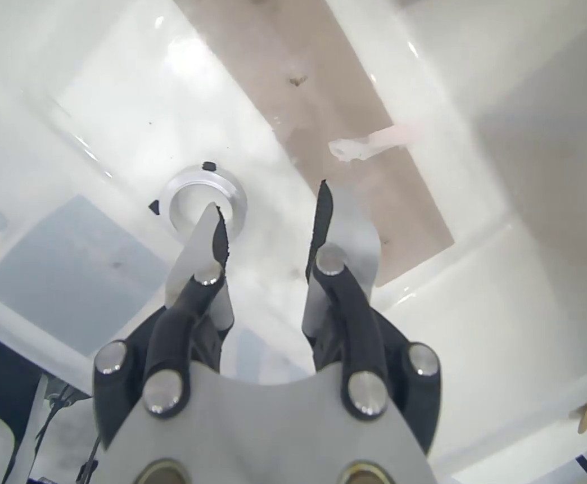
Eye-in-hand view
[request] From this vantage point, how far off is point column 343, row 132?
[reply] roughly 14.8 cm
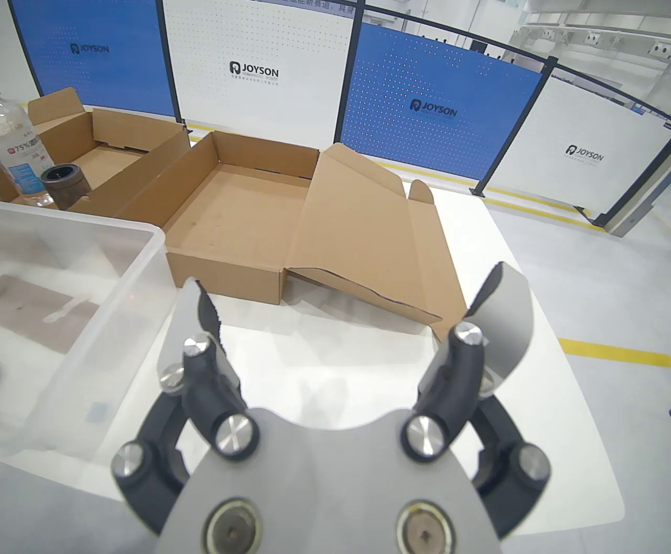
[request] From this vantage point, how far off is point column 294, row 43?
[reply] roughly 181.0 cm
